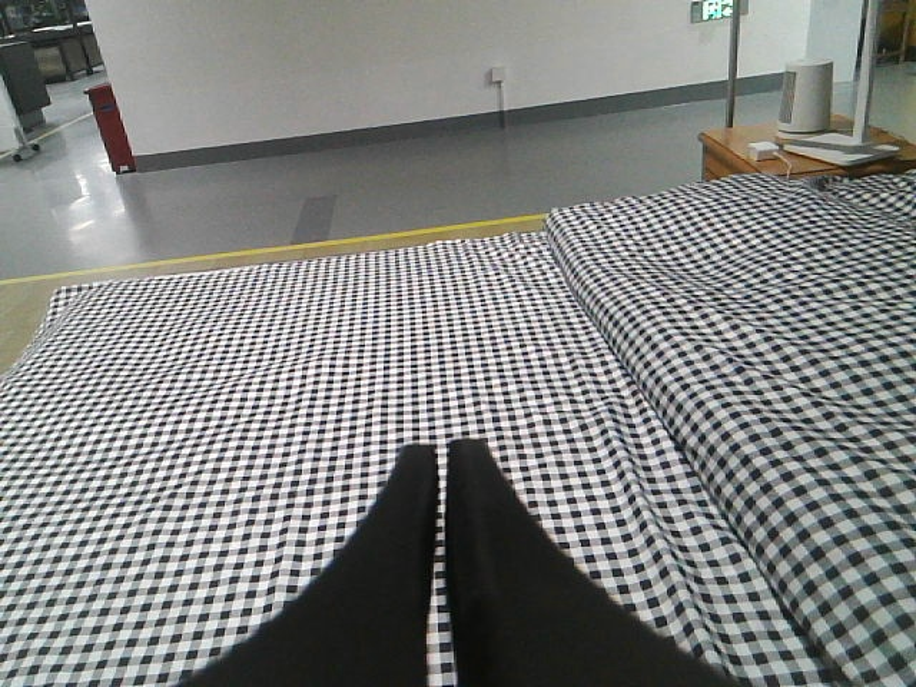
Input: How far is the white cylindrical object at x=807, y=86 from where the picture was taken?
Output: 1790 mm
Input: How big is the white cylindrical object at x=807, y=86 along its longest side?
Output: 177 mm
